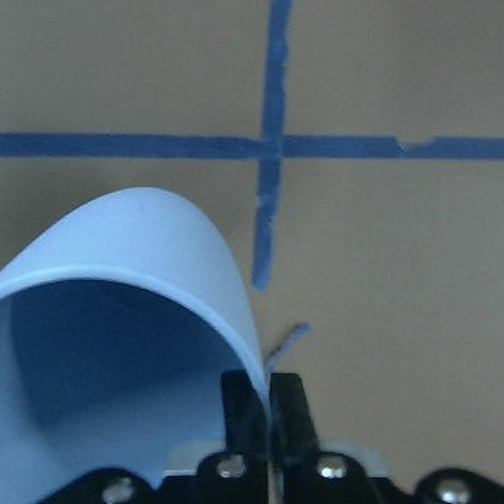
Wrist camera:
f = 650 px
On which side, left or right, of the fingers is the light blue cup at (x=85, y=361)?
left
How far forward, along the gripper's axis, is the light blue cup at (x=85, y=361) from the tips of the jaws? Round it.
about 6 centimetres
